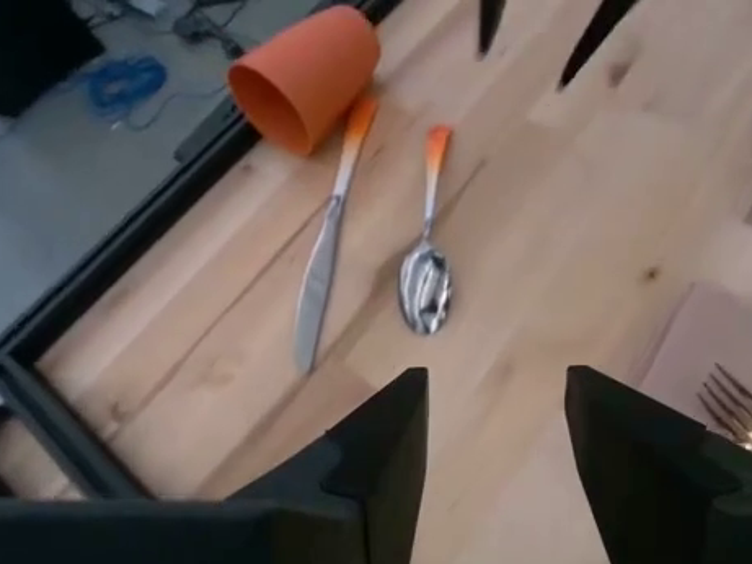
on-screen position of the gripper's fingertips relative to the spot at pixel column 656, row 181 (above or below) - below
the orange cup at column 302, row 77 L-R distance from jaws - left: 11.4 cm
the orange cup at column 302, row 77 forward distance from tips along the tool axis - 30.1 cm
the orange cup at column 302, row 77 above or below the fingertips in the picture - above
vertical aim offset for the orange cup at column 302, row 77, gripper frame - up: 7.5 cm
